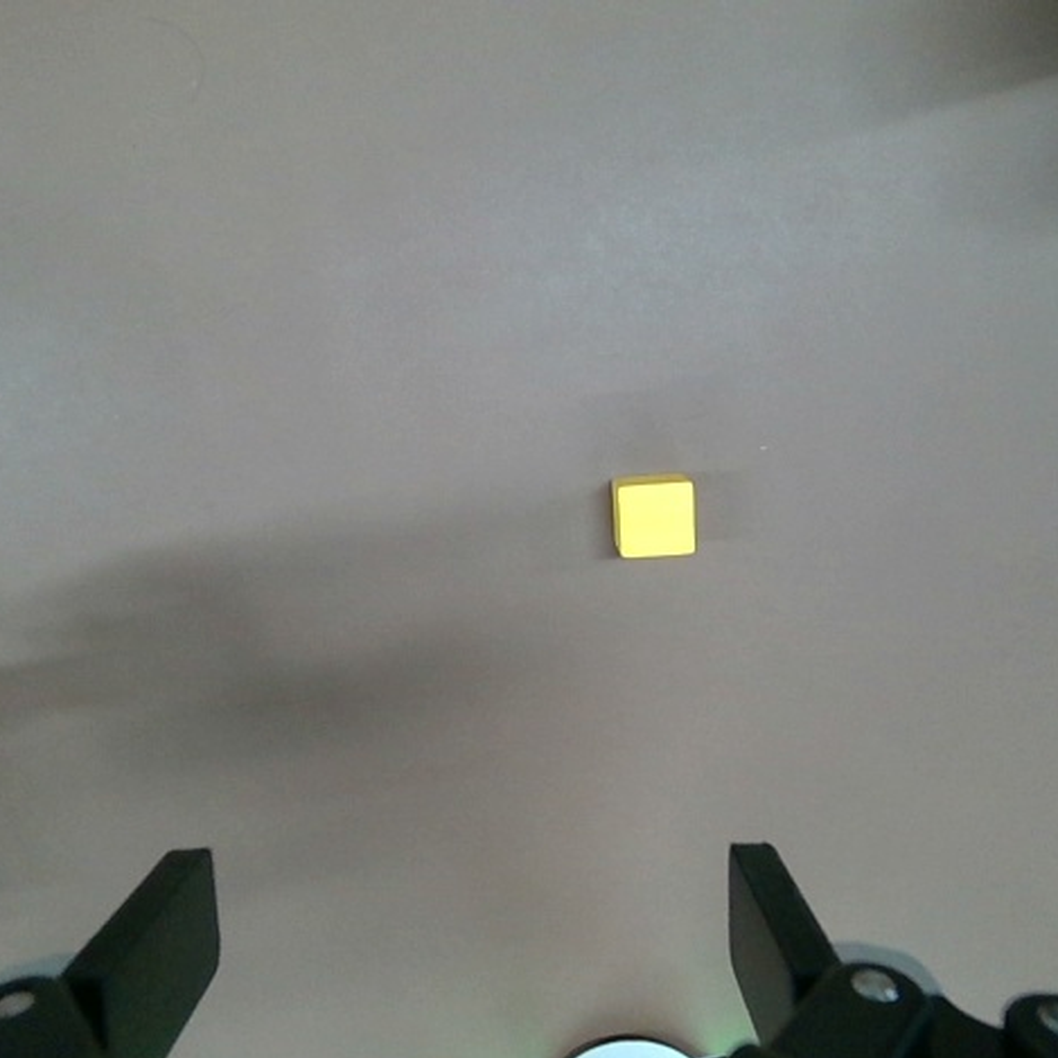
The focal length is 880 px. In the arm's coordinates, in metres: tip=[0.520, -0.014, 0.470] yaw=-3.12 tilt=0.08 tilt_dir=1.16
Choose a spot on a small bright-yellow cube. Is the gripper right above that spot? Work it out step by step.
Small bright-yellow cube: at (653, 506)
Spot straight below the gripper: (530, 506)
Offset right in the picture: about 0.083 m
Offset up in the picture: about 0.006 m
Picture right, in the arm's axes = (cos(yaw), sin(yaw)) = (cos(-3.12), sin(-3.12)) = (-1.000, -0.022)
Picture up, in the arm's axes = (-sin(yaw), cos(yaw)) = (0.022, -1.000)
Move = offset right * picture right + offset up * picture up = 0.083 * (-1.000, -0.022) + 0.006 * (0.022, -1.000) = (-0.083, -0.008) m
Goal = tip + move = (0.520, -0.014) + (-0.083, -0.008) = (0.437, -0.022) m
Distance to move = sqrt((-0.083)^2 + (-0.008)^2) = 0.083 m
Lined up (within 0.02 m)? 0.083 >= 0.02, so no
